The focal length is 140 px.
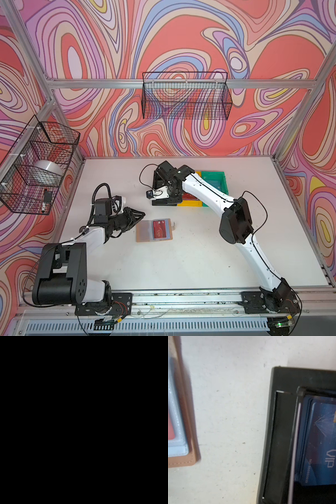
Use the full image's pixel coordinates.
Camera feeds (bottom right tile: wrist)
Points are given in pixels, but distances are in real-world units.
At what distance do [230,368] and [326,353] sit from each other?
0.090 m

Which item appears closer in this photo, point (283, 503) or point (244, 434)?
point (283, 503)

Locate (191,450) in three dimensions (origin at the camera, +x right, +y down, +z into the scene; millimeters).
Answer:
(-51, 27, 139)

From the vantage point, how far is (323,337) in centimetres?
12.1

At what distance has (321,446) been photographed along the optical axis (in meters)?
0.127

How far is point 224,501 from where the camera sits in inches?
6.19

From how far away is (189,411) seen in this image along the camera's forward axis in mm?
136

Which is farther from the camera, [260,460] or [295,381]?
[260,460]

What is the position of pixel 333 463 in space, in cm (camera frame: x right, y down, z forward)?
(9.0, 4.6, 13.1)

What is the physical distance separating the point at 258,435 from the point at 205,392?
0.057m

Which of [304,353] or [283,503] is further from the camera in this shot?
[304,353]

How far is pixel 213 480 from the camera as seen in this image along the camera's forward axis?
0.151 metres

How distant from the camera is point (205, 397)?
13.3 centimetres

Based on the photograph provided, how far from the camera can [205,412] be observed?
0.136 m

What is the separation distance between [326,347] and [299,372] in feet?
0.225

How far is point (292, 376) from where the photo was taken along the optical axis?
0.286 feet

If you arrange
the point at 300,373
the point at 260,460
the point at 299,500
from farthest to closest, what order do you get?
the point at 260,460
the point at 299,500
the point at 300,373

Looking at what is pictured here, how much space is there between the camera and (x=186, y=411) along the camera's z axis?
0.133 m

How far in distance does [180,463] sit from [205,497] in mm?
44

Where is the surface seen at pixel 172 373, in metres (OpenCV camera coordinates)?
(-0.055, -0.031, 0.122)

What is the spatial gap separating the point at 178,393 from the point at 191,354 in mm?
30

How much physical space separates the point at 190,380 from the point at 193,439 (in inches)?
1.86

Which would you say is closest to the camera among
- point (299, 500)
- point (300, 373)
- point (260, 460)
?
point (300, 373)
